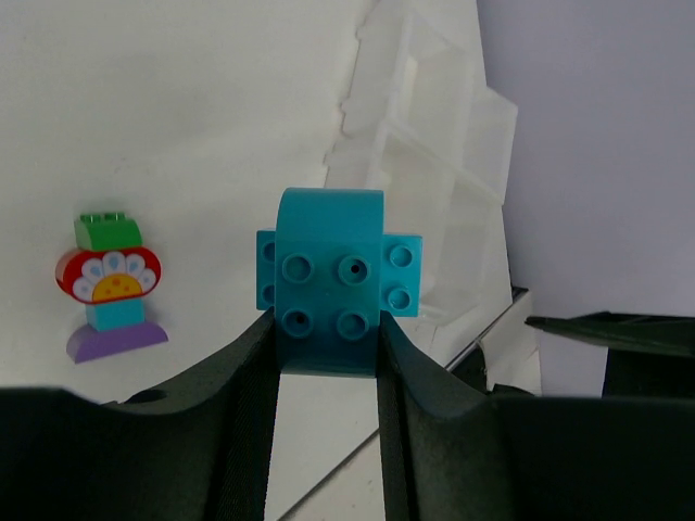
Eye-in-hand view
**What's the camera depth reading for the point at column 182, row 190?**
35.7 cm

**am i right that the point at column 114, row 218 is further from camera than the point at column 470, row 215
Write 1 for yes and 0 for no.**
0

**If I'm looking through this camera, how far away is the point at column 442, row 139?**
48.2 cm

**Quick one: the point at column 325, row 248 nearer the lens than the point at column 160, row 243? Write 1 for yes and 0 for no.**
1

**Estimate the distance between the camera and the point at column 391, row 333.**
11.6 cm

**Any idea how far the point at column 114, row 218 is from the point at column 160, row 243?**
5.0 cm

